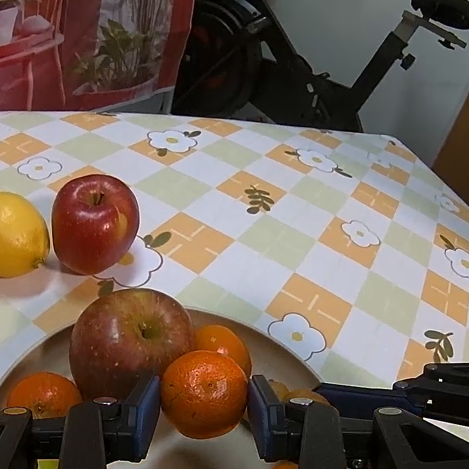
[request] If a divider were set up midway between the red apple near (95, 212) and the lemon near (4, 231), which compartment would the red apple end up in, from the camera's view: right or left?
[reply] Right
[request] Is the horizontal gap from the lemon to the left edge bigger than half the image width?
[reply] No
